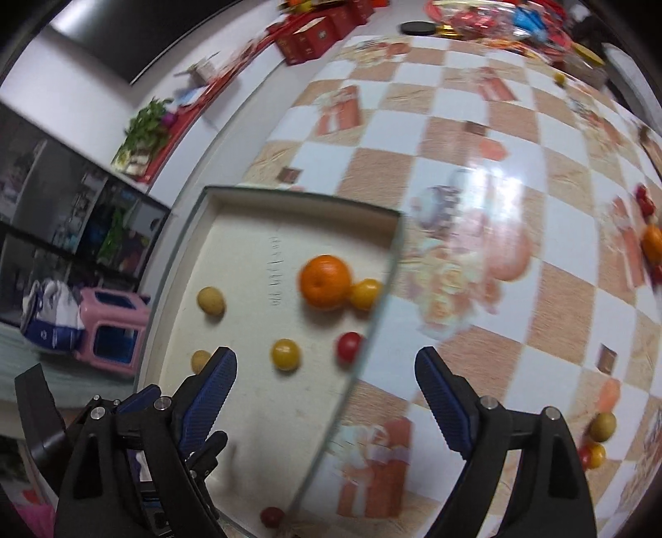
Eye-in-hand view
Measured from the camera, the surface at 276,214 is 9in away.
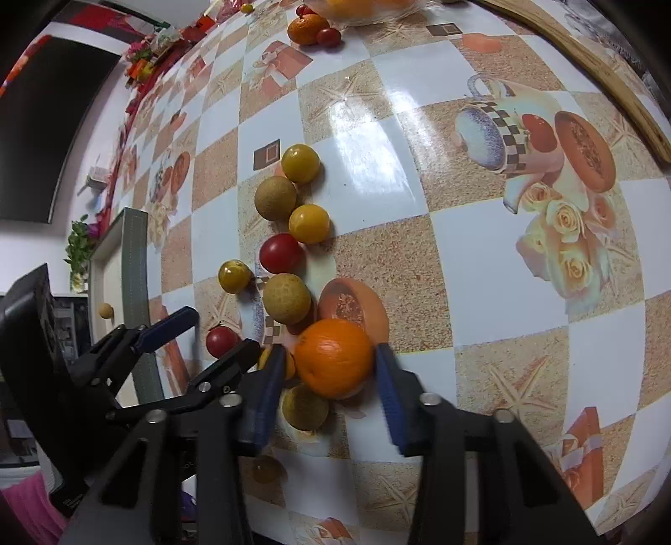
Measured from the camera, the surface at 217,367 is 5in away.
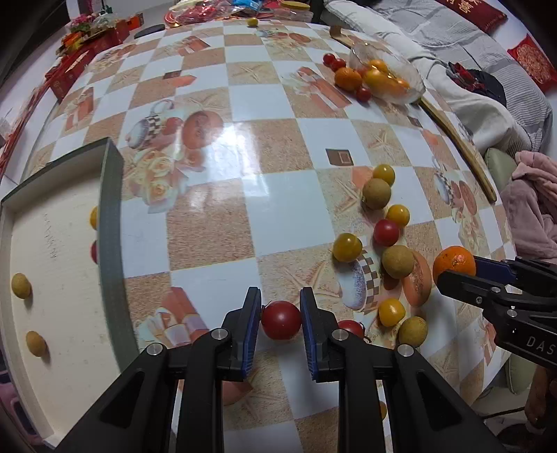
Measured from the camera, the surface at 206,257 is 6in away.
